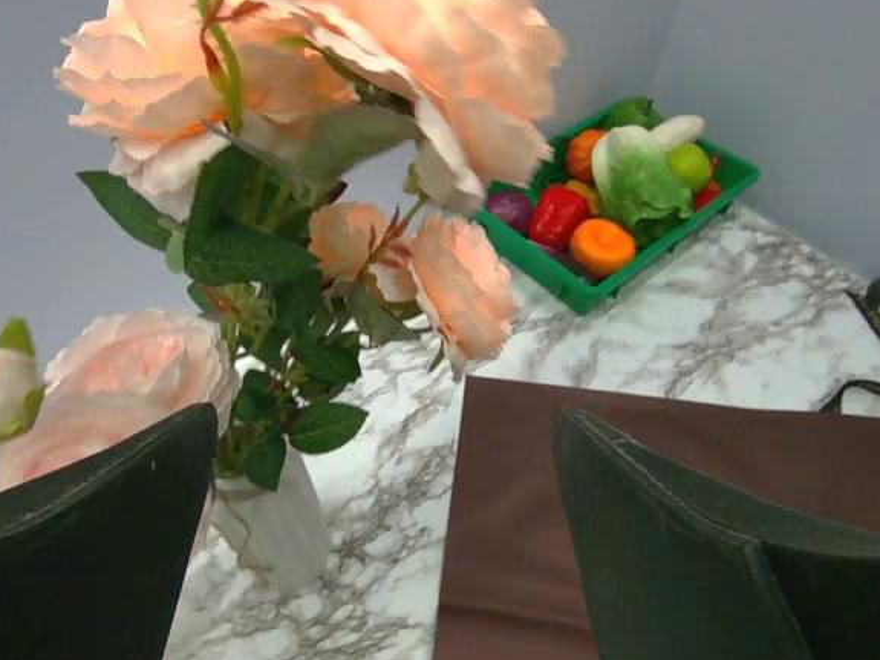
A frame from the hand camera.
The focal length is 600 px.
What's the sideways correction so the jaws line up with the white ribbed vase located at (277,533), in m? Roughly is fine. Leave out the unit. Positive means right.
-0.09
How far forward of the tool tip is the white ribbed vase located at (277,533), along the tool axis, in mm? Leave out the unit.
100
